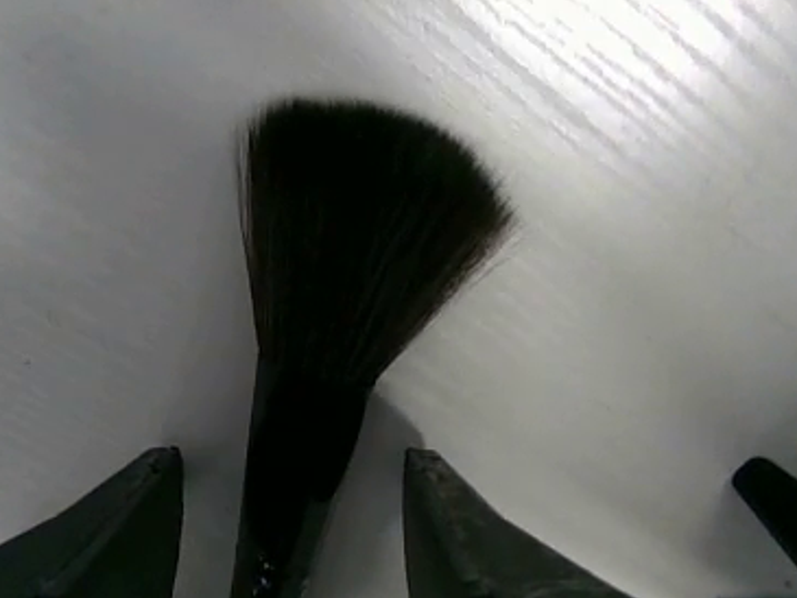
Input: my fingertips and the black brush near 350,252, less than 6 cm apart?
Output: Yes.
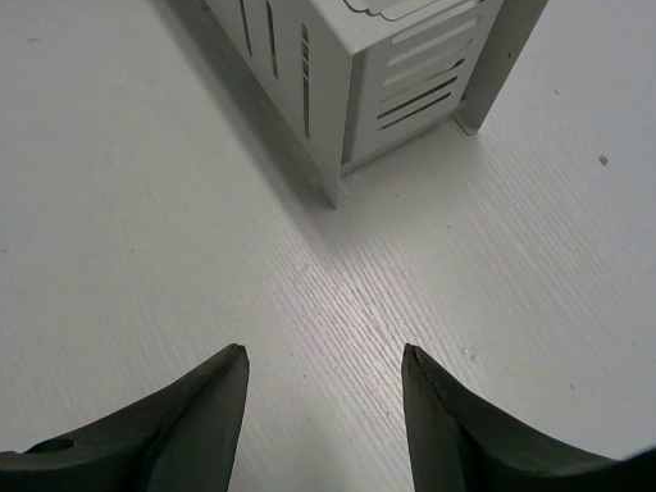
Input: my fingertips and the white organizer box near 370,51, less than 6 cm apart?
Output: No.
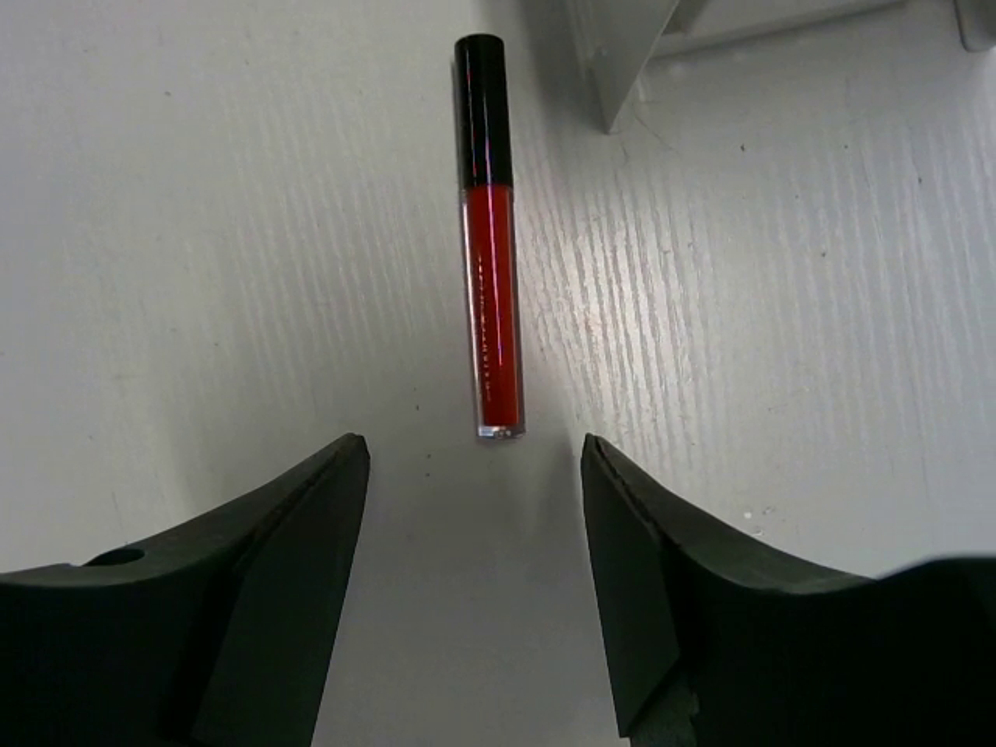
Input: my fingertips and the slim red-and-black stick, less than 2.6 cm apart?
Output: No.
